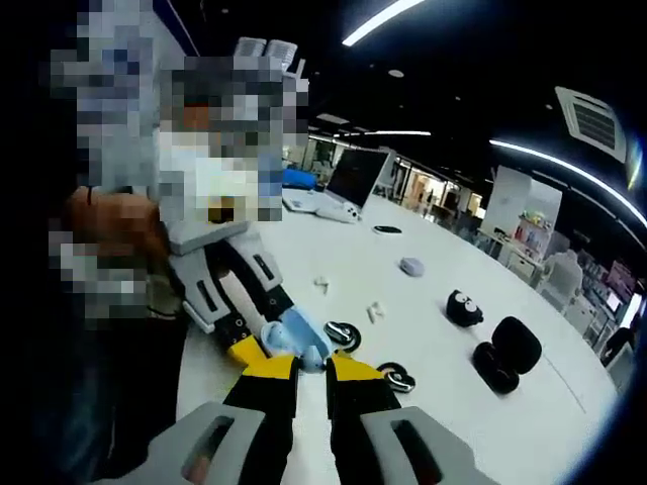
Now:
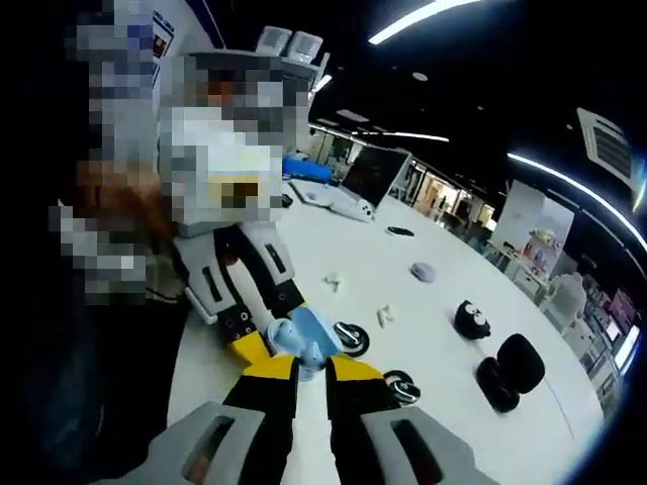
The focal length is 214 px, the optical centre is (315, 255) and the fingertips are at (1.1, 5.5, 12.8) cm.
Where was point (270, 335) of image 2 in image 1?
[263, 338]
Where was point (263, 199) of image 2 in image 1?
[251, 211]
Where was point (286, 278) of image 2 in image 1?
[275, 284]
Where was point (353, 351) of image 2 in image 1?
[345, 347]
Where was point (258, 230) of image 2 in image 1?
[245, 243]
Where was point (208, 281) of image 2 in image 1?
[203, 293]
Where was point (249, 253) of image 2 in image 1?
[239, 264]
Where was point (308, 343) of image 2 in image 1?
[306, 346]
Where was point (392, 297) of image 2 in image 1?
[381, 294]
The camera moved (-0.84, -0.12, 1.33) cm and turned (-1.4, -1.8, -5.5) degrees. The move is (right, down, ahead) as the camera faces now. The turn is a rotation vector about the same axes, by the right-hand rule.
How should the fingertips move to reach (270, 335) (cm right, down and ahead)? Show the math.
Match in image 1: (263, 338)
Lens distortion: small
Without the rotation = (263, 338) rotated by (1.4, 1.8, 5.5) degrees = (263, 327)
Shift in y = 327 - 335 = -8 px, too small to triangulate
Depth: about 13.3 cm
Right of the camera: about -3.0 cm
Down from the camera: about 5.3 cm
From the fingertips = (right, down, depth) - fingertips = (-3.0, 5.3, 13.3) - (1.1, 5.5, 12.8) = (-4.1, -0.2, 0.5) cm
Between the fingers? maybe
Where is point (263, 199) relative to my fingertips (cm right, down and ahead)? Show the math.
Match in image 1: (251, 211)
Lens distortion: small
Without the rotation = (251, 211) rotated by (1.4, 1.8, 5.5) degrees = (263, 200)
Shift in y = 200 - 199 = 1 px, too small to triangulate
Depth: about 13.9 cm
Right of the camera: about -3.6 cm
Down from the camera: about -3.8 cm
From the fingertips = (right, down, depth) - fingertips = (-3.6, -3.8, 13.9) - (1.1, 5.5, 12.8) = (-4.7, -9.3, 1.1) cm
Between the fingers? no
